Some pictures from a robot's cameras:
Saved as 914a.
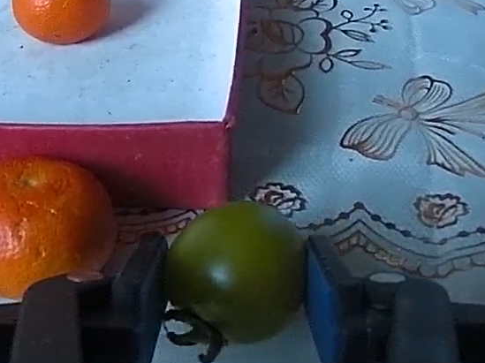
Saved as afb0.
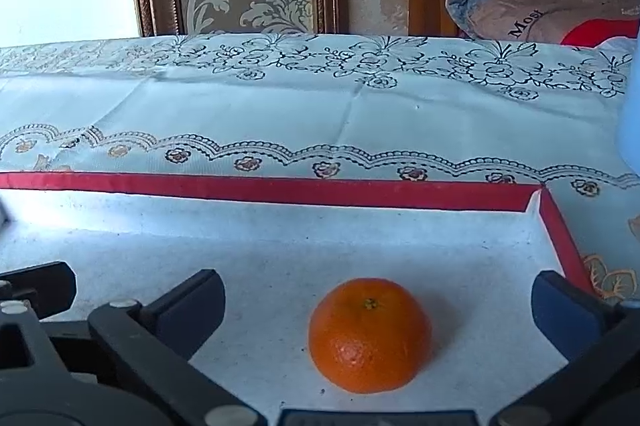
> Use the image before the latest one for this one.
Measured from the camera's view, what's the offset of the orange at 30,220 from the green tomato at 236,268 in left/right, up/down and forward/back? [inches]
2.1 inches to the left; 0.0 inches up; 1.4 inches forward
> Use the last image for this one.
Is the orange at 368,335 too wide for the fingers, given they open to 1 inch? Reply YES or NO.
YES
